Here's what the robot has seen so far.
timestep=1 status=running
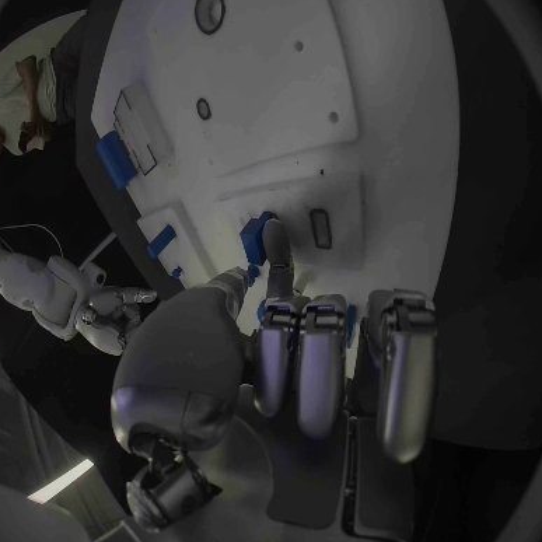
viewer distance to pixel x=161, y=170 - 7 in
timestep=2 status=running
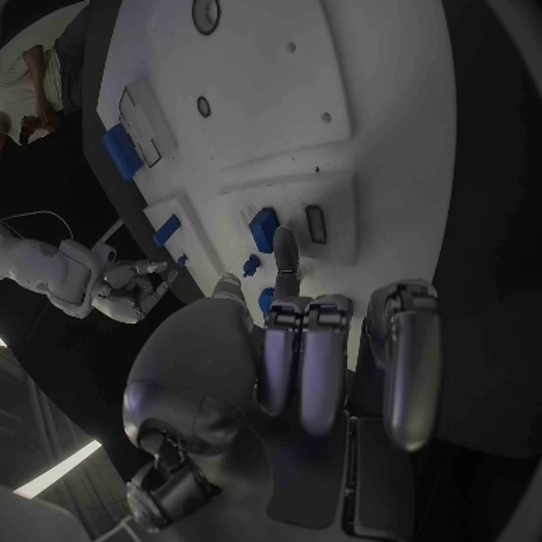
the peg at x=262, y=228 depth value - 5 in
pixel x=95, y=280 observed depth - 9 in
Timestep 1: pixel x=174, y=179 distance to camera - 7 in
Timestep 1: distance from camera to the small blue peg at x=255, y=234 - 5 in
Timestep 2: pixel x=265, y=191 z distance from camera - 5 in
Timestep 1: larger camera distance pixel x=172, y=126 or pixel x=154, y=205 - pixel x=154, y=205
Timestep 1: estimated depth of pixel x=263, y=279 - 8 in
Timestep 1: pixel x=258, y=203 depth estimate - 5 in
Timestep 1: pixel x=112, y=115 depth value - 6 in
